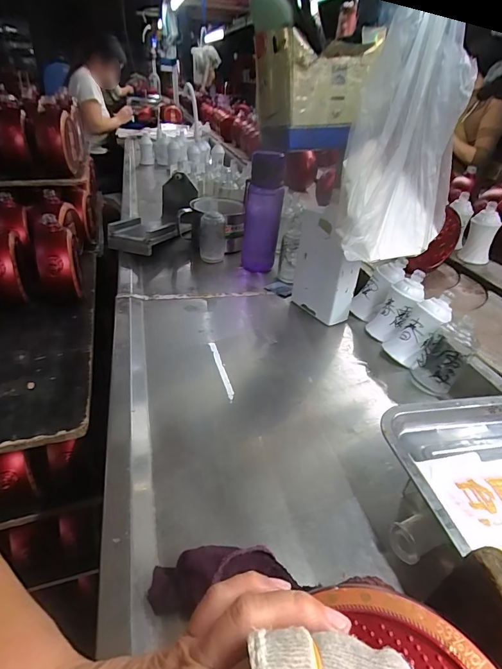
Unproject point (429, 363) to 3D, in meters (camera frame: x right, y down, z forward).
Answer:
(0.247, 0.040, 0.533)

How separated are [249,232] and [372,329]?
0.358m

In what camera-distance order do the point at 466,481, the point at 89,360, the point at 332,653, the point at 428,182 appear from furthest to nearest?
the point at 89,360, the point at 428,182, the point at 466,481, the point at 332,653

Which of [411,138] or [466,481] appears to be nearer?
[466,481]

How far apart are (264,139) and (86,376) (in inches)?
17.77

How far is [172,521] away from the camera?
0.341 m

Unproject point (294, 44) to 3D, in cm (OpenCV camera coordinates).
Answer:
(5.5, -36.3, 48.2)

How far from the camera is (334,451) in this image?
0.745 metres

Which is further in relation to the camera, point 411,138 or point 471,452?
point 411,138

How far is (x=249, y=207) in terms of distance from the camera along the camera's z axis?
79.0 cm

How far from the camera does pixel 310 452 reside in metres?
0.757

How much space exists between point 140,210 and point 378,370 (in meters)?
0.846

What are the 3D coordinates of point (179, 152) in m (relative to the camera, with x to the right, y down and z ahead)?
(-0.292, -0.742, 1.567)

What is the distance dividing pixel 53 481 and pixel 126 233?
1.643 ft

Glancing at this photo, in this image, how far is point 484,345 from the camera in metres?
0.556

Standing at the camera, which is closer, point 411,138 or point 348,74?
point 411,138

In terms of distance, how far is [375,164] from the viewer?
46.5 centimetres

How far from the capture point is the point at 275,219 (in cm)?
80.0

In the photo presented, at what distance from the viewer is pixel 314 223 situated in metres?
0.622

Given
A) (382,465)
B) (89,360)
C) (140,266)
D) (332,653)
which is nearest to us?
(332,653)

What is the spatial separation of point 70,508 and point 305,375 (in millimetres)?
455

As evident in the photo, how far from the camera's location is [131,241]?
801 millimetres

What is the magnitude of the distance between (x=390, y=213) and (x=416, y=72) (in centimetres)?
14.9
